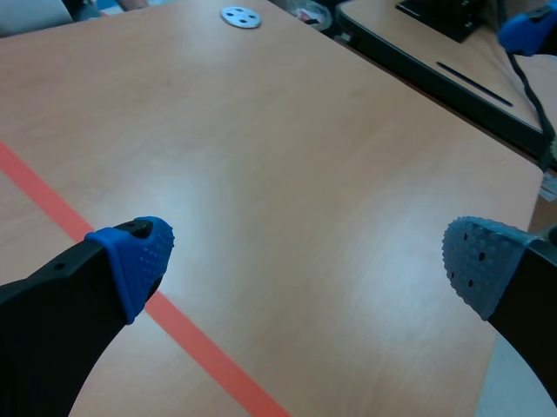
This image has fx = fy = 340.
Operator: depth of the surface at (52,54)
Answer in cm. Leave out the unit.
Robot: 43
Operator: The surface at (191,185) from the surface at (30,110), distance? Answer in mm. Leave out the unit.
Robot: 200
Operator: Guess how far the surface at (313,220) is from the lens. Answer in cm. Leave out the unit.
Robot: 38
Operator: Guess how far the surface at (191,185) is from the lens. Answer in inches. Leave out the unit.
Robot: 15
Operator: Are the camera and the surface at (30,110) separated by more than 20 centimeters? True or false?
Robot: true
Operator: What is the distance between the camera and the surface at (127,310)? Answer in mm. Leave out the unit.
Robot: 91
